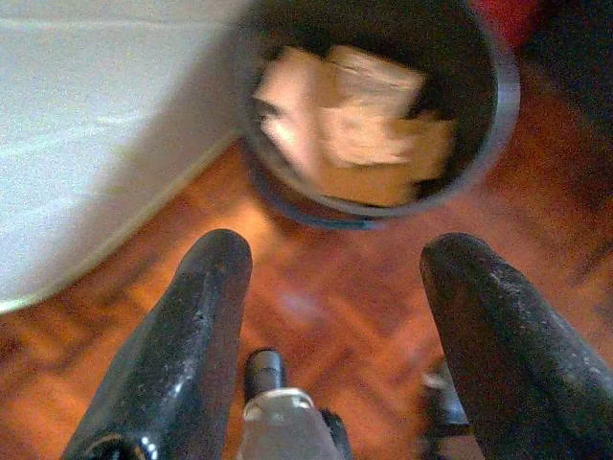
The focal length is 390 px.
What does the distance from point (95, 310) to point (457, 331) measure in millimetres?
658

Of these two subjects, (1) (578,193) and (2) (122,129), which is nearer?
(2) (122,129)

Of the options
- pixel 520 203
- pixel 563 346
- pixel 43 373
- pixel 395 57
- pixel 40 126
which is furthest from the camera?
pixel 520 203

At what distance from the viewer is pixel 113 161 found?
444 millimetres

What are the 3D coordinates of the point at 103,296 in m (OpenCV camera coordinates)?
(-0.334, 0.108, 0.615)

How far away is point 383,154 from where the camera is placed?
0.51 m

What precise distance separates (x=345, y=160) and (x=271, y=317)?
295 millimetres

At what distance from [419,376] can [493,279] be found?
2.125ft

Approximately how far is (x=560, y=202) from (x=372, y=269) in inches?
19.94

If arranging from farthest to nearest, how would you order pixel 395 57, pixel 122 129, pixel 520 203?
pixel 520 203 > pixel 395 57 > pixel 122 129

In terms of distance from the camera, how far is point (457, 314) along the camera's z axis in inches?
3.31

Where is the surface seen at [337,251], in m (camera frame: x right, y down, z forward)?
(0.045, 0.038, 0.665)

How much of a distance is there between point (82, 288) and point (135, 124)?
33.4cm

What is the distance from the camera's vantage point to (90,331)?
0.61 meters

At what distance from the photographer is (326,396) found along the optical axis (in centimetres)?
64.4

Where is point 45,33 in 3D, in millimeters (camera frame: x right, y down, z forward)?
(-186, -137, 267)

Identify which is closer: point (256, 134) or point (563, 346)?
point (563, 346)

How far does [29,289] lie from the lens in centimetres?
50.9

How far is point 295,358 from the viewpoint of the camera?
2.115ft

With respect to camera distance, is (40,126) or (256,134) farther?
(256,134)

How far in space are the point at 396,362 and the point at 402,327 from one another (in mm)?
61

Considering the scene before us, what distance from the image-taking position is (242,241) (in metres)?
0.10

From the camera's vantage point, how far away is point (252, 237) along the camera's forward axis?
2.151 feet
